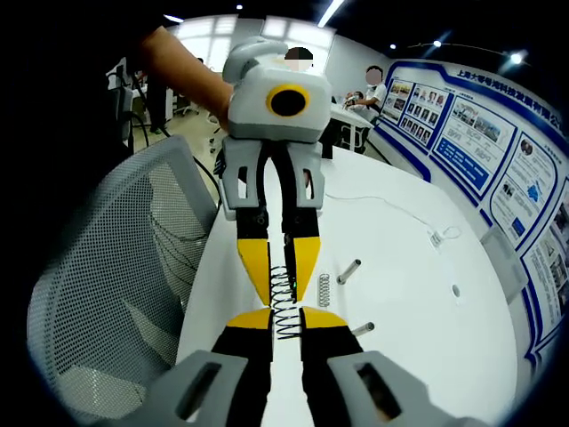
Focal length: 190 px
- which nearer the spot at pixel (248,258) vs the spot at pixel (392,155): The spot at pixel (248,258)
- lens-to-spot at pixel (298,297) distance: 0.126 metres
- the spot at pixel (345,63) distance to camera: 3.021 metres
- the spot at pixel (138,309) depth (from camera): 0.172 metres
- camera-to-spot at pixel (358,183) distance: 0.561 metres
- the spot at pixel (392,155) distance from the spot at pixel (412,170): 0.761 metres
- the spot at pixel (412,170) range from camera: 2.594 metres
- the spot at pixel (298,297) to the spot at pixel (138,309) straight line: 0.226 metres
